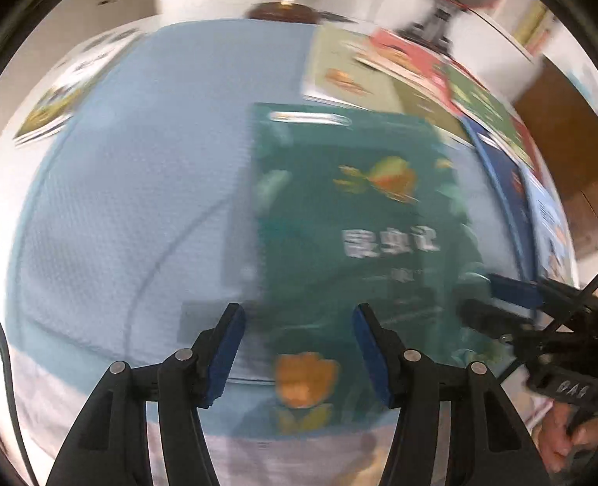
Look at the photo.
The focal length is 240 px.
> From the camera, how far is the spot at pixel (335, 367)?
12.2 cm
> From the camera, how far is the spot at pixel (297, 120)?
17.2 cm
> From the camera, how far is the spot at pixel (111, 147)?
14.3 cm
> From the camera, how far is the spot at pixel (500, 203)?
18.6 cm
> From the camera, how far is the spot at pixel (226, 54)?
20.0 cm
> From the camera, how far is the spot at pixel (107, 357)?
9.9 cm
